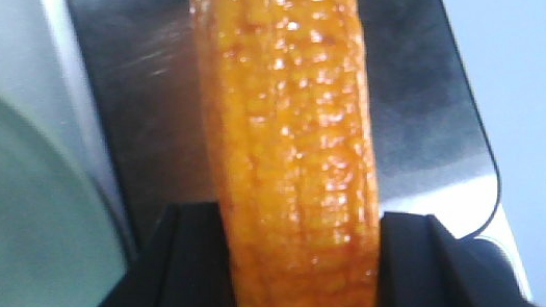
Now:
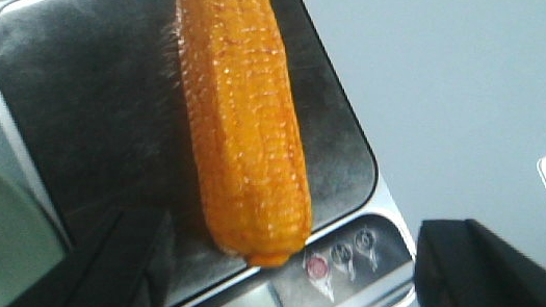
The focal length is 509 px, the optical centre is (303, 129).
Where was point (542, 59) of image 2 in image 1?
out of view
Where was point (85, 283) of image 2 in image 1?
on the gripper
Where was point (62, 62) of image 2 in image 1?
[155, 16]
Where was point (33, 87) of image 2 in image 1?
[119, 42]
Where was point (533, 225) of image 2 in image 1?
out of view
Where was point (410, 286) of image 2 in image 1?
out of view
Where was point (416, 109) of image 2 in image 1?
[528, 121]
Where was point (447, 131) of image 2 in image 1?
out of view
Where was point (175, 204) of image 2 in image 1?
hidden
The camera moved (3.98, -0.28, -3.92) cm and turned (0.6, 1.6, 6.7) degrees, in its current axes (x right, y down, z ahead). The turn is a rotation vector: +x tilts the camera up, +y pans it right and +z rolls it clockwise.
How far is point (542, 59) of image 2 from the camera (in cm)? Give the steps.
Same point in image 1: out of view, so can't triangulate
Depth by eye: about 34.9 cm
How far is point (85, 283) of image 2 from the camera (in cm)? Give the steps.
Same point in image 1: it moves with the camera, so can't triangulate
Depth by eye: about 8.5 cm
